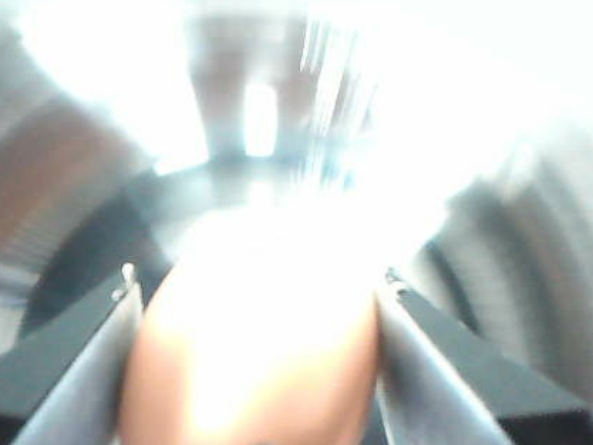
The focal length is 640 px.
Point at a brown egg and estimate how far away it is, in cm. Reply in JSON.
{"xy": [256, 350], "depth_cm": 9.7}
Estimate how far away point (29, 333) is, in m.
0.10
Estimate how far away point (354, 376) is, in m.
0.10
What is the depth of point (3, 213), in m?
0.22
